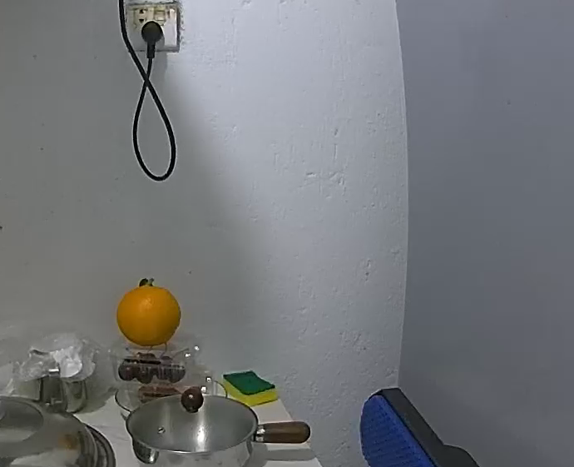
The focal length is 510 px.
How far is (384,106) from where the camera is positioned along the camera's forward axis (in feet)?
3.097

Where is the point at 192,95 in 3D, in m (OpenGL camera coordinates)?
(-0.155, 0.237, -0.845)

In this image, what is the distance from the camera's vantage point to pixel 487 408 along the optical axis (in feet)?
1.839

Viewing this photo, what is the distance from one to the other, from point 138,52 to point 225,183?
10.66 inches

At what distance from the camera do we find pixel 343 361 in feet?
3.168

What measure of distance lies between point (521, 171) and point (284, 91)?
0.492 metres

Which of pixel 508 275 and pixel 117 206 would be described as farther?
pixel 117 206

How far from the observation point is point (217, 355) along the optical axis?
89.7 cm

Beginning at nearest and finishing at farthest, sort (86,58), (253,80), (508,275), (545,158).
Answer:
(545,158) < (508,275) < (86,58) < (253,80)

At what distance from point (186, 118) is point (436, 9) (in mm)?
451

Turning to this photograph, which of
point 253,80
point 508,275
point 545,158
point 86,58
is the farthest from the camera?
point 253,80

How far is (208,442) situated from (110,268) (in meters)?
0.358

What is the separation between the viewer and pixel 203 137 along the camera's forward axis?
85.7cm

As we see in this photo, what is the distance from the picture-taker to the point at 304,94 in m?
0.900

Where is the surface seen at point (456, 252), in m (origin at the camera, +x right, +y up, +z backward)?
(0.219, -0.023, -0.632)

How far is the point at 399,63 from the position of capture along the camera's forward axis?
947 millimetres

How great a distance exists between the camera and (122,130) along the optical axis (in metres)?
0.817

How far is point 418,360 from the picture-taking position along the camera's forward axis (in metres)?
0.711

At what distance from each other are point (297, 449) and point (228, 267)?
13.51 inches

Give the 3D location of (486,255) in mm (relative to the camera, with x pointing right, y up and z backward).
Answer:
(239, -24, -575)

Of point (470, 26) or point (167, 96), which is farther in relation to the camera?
point (167, 96)

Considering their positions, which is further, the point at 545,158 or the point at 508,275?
the point at 508,275

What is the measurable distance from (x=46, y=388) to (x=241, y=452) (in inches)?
13.68
